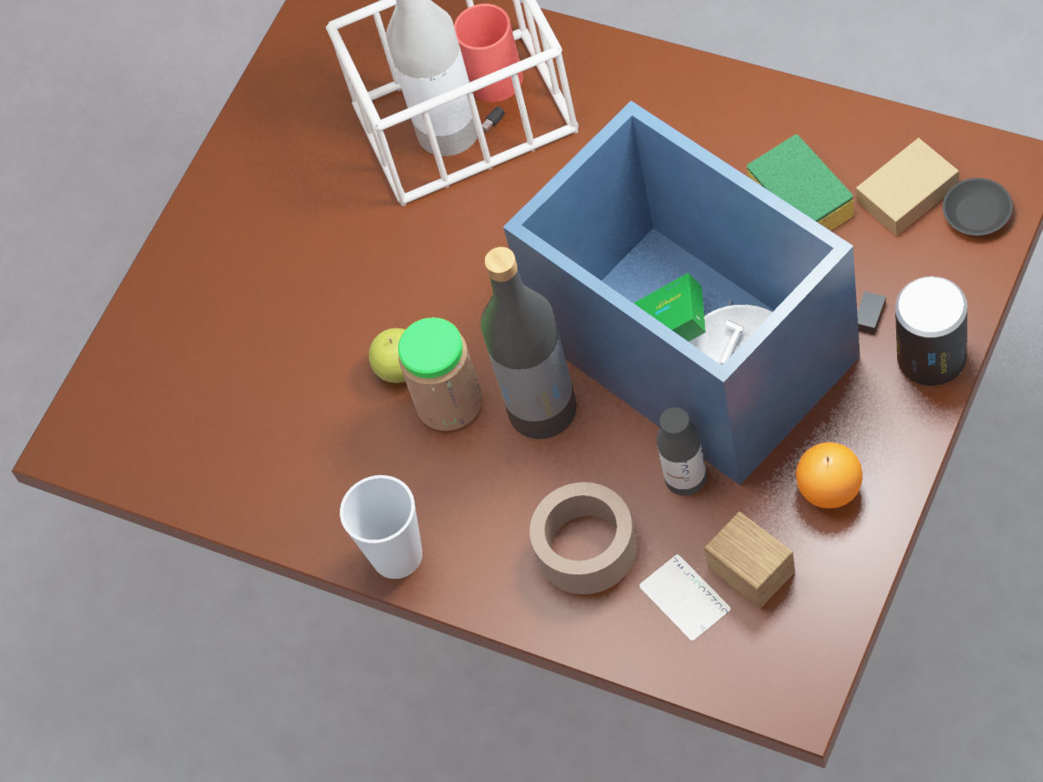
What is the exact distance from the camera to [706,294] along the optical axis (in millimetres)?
2811

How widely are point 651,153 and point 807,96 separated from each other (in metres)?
0.297

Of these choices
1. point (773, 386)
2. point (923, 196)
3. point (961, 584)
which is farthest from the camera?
point (961, 584)

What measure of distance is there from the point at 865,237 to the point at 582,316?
0.368 meters

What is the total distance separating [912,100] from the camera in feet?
12.394

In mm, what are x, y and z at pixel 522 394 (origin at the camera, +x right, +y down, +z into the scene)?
(1, 4, 2673)

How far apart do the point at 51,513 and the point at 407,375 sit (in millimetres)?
1116

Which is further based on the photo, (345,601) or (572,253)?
(345,601)

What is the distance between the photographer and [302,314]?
2.881m

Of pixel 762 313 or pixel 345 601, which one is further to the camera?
pixel 345 601

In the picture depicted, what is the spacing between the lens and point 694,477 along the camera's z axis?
104.93 inches

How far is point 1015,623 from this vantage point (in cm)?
334.2

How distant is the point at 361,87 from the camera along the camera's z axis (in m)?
2.829

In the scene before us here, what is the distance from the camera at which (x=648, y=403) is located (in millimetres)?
2709

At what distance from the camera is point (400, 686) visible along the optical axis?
11.242ft

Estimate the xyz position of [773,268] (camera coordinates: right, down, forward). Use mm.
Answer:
(267, -131, 2706)

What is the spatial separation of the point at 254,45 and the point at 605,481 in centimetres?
153.4
